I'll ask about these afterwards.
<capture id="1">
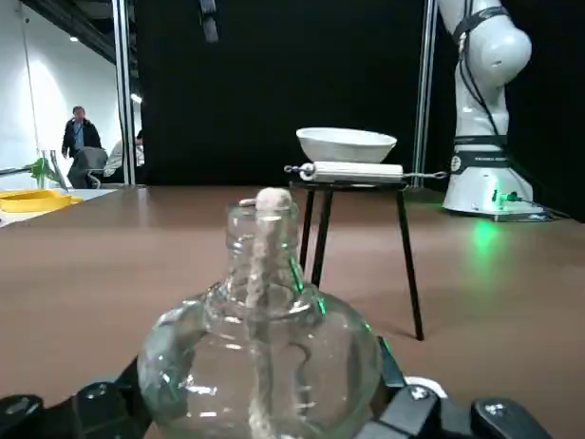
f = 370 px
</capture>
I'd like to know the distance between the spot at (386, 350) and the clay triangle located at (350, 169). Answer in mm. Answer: About 117 mm.
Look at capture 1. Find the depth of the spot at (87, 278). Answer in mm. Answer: About 416 mm.
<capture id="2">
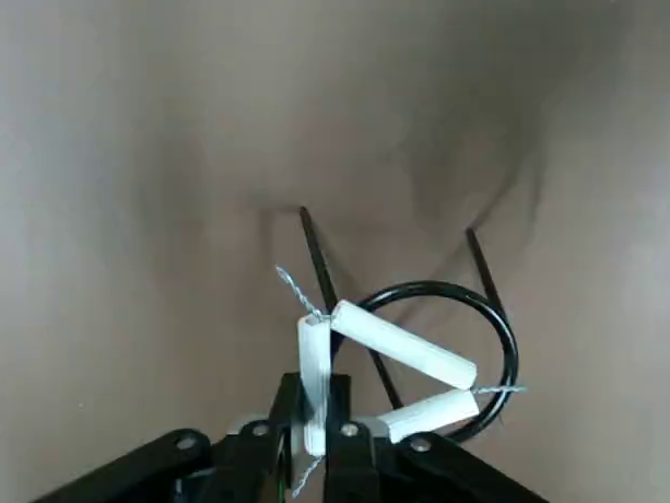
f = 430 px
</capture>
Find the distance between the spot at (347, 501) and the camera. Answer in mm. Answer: About 75 mm.
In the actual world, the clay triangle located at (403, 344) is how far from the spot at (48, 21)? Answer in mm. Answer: About 255 mm.
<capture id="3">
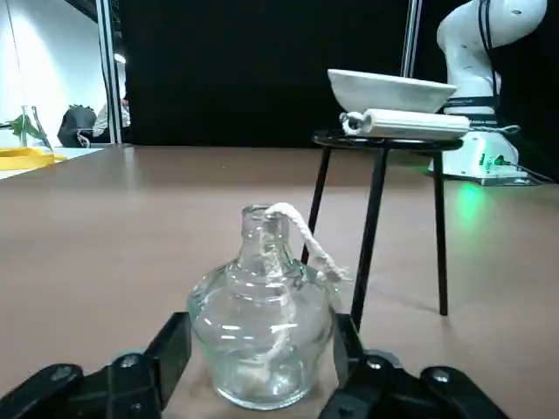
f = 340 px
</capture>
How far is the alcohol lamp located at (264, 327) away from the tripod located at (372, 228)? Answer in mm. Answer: About 76 mm.
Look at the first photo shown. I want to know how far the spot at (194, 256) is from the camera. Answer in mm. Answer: About 512 mm.
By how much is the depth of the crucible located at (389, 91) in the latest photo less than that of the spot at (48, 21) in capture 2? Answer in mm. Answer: 87 mm.
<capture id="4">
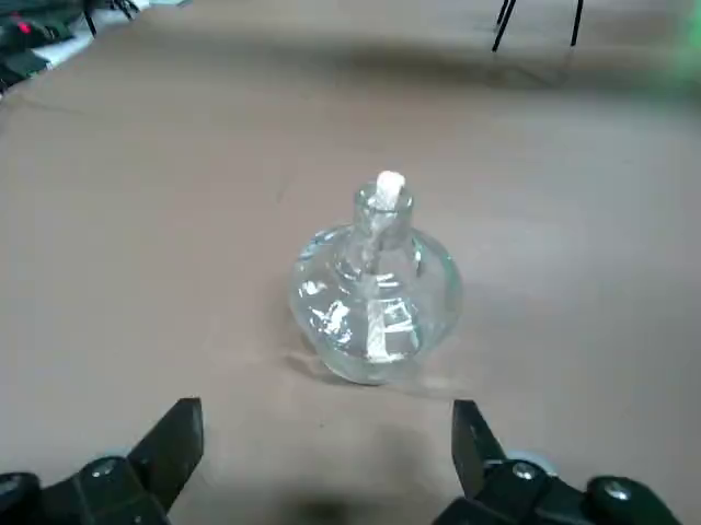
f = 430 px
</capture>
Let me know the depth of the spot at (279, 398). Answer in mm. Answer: About 202 mm.
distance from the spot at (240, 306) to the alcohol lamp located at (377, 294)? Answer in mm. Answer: About 90 mm.
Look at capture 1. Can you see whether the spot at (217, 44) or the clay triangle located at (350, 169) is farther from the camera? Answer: The spot at (217, 44).
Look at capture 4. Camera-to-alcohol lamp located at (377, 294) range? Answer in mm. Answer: About 186 mm.
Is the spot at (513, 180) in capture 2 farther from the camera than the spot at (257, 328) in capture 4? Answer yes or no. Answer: Yes.
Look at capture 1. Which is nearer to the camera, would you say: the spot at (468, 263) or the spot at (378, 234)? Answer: The spot at (468, 263).
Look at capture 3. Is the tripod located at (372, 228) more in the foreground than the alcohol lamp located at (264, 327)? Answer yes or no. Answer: No.
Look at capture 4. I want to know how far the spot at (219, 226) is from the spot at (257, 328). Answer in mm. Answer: About 88 mm.
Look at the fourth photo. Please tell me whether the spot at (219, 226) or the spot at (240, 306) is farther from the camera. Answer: The spot at (219, 226).
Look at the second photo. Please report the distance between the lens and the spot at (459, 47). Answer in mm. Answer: About 246 mm.
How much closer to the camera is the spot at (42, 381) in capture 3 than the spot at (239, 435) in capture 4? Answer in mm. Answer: 95 mm.
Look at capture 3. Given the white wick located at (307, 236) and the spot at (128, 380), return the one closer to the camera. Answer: The spot at (128, 380).
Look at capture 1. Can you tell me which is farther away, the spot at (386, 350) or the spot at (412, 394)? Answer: The spot at (386, 350).
